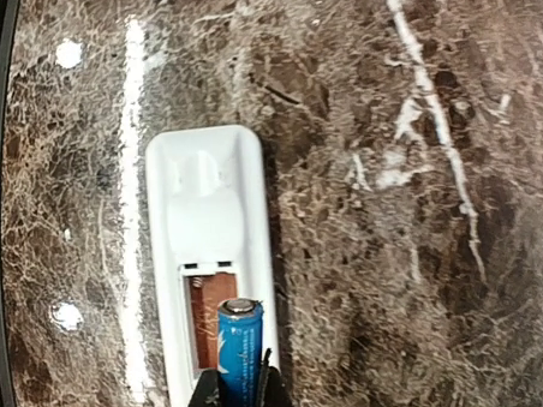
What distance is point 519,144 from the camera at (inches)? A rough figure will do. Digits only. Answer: 7
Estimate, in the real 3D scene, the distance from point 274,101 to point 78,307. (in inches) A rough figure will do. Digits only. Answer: 5
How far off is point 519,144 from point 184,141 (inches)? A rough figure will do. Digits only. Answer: 6
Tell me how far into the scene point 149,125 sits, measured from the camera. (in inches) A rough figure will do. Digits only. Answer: 7
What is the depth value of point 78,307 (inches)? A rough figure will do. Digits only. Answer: 7
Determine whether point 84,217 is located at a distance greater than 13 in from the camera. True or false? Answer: False
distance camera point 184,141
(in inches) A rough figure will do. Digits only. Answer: 6
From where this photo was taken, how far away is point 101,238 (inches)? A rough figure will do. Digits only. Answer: 7
